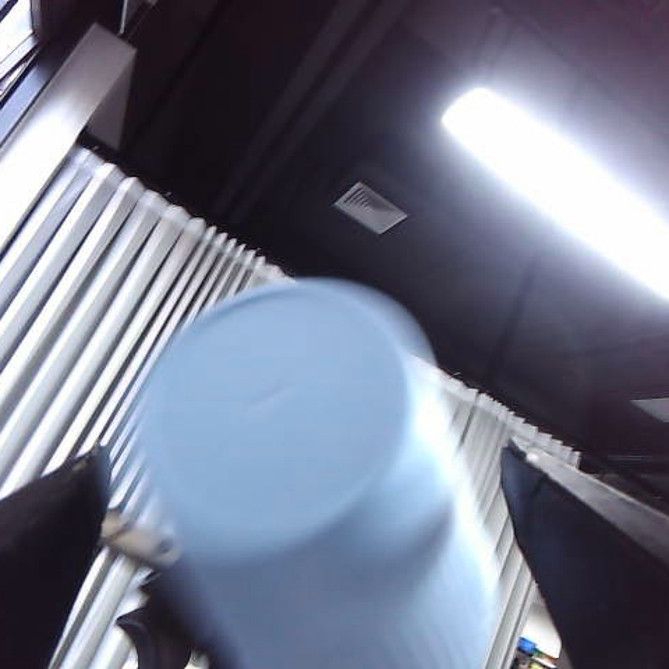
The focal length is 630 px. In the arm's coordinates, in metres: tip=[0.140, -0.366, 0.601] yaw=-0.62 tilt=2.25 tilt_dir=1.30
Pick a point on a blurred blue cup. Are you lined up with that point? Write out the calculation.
Blurred blue cup: pixel (268, 418)
Spot straight below the gripper: (245, 608)
Offset right in the image ~ -0.008 m (measured parallel to the ground, though from here the point appears right of the landing spot)
Offset up in the image ~ -0.016 m (measured parallel to the ground, though from here the point appears above the landing spot)
Image right, in the arm's axes = (cos(yaw), sin(yaw)) = (cos(-0.62), sin(-0.62)) = (0.814, -0.581)
Image up, in the arm's axes = (-sin(yaw), cos(yaw)) = (0.581, 0.814)
Move = offset right * image right + offset up * image up = -0.008 * (0.814, -0.581) + (-0.016) * (0.581, 0.814) = (-0.016, -0.008) m
New position = tip + move = (0.140, -0.366) + (-0.016, -0.008) = (0.124, -0.374) m
Length of the move = sqrt((-0.016)**2 + (-0.008)**2) = 0.018 m
Lined up (within 0.02 m)? 0.018 < 0.02, so yes
